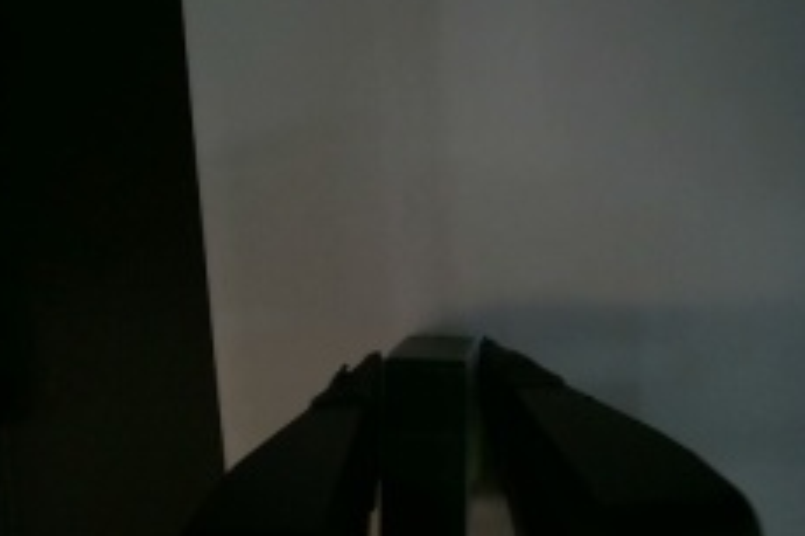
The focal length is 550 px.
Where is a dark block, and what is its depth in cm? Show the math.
Pixel: (432, 446)
Edge pixels: (384, 445), (468, 450)
Size in the image = sqrt((468 - 384)^2 + (450 - 445)^2) = 84 px
True size: about 1.9 cm
Depth = focal length * true size / size in the image = 550 * 1.9 / 84 = 12.4 cm
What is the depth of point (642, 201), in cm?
14.8
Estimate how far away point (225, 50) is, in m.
0.173
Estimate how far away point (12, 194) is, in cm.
19.4
